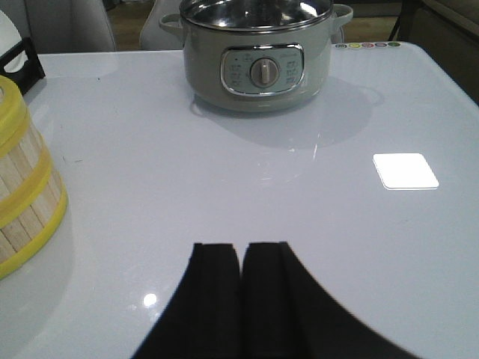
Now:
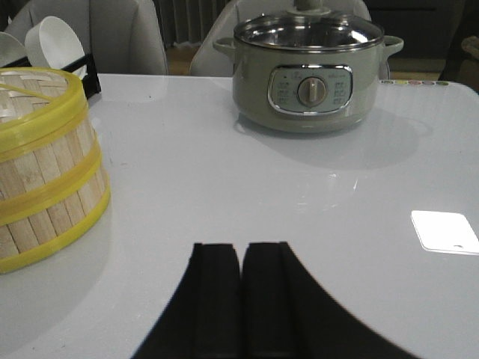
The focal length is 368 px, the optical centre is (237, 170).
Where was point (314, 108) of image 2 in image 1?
[268, 88]
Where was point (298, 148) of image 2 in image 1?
[255, 129]
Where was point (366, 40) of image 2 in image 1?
[316, 13]
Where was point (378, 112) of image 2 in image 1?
[332, 82]
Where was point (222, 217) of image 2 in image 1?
[184, 212]
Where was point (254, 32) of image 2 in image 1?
[201, 6]
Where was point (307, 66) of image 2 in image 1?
[258, 47]
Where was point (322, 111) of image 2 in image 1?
[277, 91]
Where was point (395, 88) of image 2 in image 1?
[349, 53]
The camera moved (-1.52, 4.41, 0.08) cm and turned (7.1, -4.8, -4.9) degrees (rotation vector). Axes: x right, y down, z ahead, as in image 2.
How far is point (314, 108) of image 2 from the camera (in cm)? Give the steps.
Same point in image 1: (268, 88)
Lens distortion: small
Corrected for the turn = (268, 88) rotated by (-7.1, 4.8, 4.9) degrees = (303, 138)
Parallax in y = 138 − 108 = 30 px
Pixels from centre = 138 − 170 = -32 px
Depth = (focal length × move down − pixels from centre × move ahead) / parallax = (368 × 4.41 − (-32) × 0.08) / 30 = (1622.88 − (-2.56)) / 30 = 1625.44 / 30 = 54.2 cm
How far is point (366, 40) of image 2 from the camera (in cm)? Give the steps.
Same point in image 1: (316, 13)
Lens distortion: small
Corrected for the turn = (316, 13) rotated by (-7.1, 4.8, 4.9) degrees = (356, 70)
Parallax in y = 70 − 40 = 30 px
Pixels from centre = 70 − 170 = -100 px
Depth = (focal length × move down − pixels from centre × move ahead) / parallax = (368 × 4.41 − (-100) × 0.08) / 30 = (1622.88 − (-8)) / 30 = 1630.88 / 30 = 54.4 cm
